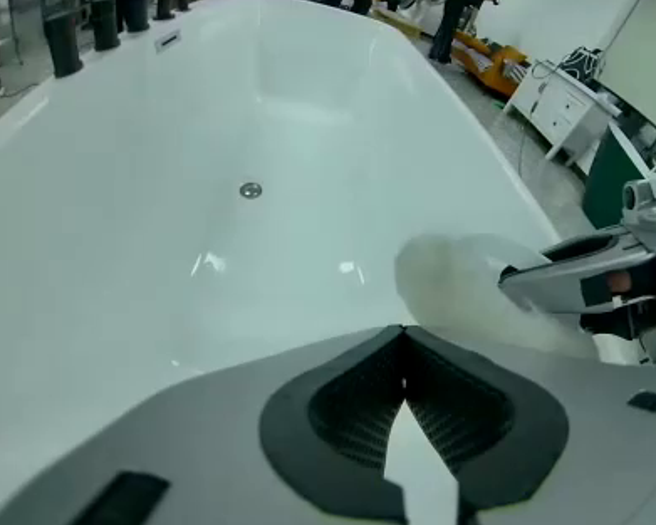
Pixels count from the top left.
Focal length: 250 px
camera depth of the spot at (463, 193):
14.5 in
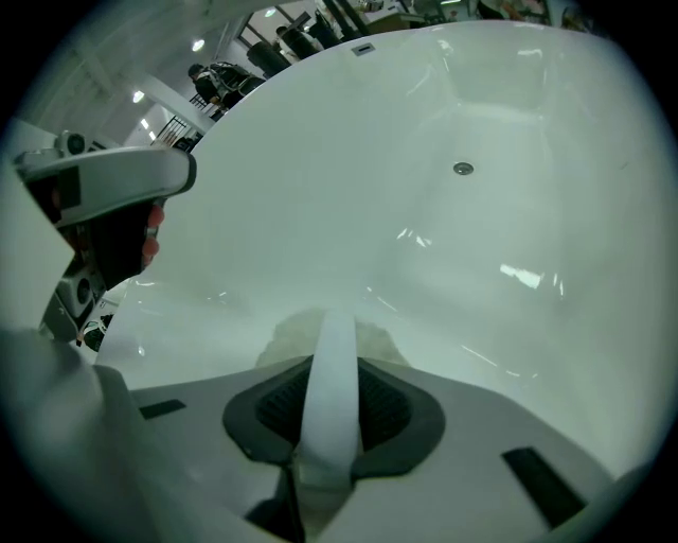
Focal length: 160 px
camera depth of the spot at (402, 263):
15.2 in
